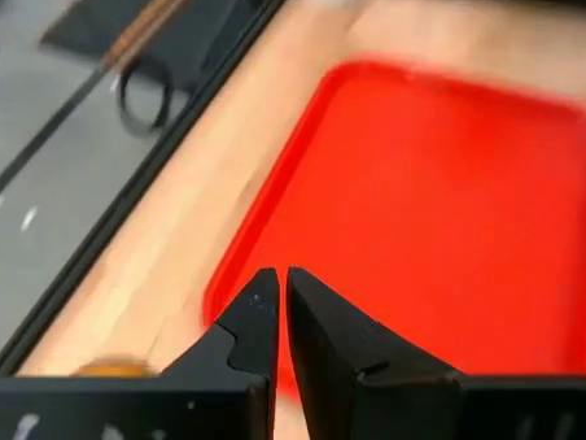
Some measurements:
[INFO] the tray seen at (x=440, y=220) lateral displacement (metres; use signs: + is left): -0.20
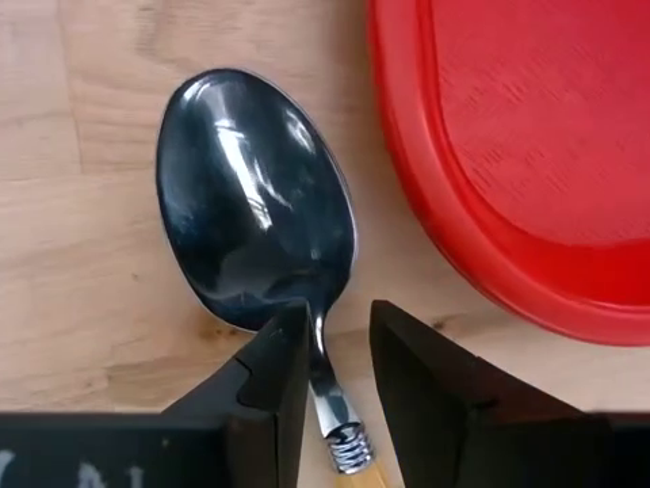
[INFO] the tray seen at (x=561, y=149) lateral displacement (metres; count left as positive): -0.06
